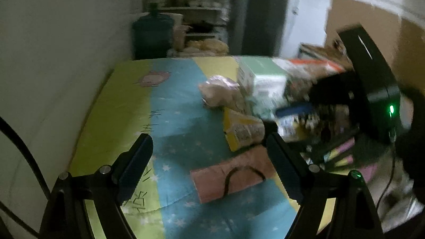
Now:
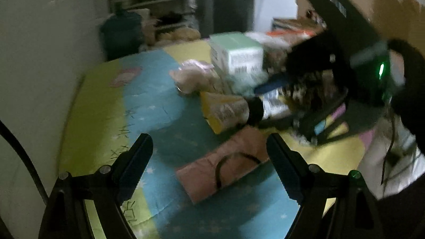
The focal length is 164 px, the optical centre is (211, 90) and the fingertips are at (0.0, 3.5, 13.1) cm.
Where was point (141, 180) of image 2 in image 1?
[156, 175]
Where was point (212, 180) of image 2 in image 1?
[222, 186]
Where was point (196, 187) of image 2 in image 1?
[205, 189]
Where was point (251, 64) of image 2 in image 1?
[273, 90]
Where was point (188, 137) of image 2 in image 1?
[207, 146]
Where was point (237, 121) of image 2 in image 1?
[252, 142]
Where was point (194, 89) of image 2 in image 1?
[218, 104]
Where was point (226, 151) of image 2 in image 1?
[238, 163]
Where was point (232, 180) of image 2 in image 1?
[239, 188]
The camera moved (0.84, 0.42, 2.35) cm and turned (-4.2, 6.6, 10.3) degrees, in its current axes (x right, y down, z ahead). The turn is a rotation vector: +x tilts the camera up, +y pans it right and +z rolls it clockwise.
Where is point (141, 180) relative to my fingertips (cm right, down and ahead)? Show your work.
In image 1: (156, 175)
Lens distortion: too large to triangulate
Estimated depth ≈ 13.6 cm
Right of the camera ≈ -7.0 cm
Down from the camera ≈ 9.1 cm
From the fingertips = (right, down, depth) − fingertips = (-7.0, 9.1, 13.6) − (0.0, 3.5, 13.1) = (-7.0, 5.6, 0.5) cm
Between the fingers? no
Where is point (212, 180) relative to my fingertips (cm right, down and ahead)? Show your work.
In image 1: (222, 186)
Lens distortion: too large to triangulate
Estimated depth ≈ 12.2 cm
Right of the camera ≈ 0.1 cm
Down from the camera ≈ 7.6 cm
From the fingertips = (right, down, depth) − fingertips = (0.1, 7.6, 12.2) − (0.0, 3.5, 13.1) = (0.1, 4.1, -0.9) cm
Between the fingers? no
